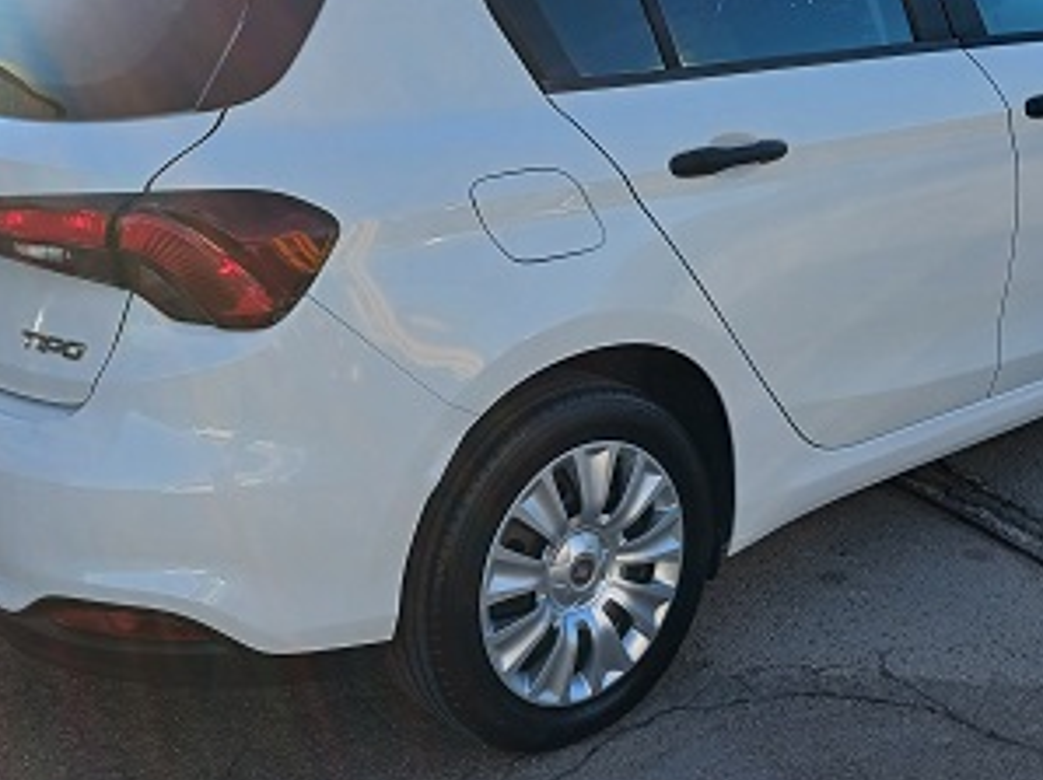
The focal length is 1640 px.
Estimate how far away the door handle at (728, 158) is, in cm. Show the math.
Edges: (669, 169), (788, 145)
Real size: about 19.7 cm
Apparent size = sqrt((788 - 669)^2 + (169 - 145)^2) = 121 px
Distance from the camera = focal length * real size / apparent size = 1640 * 19.7 / 121 = 267.0 cm
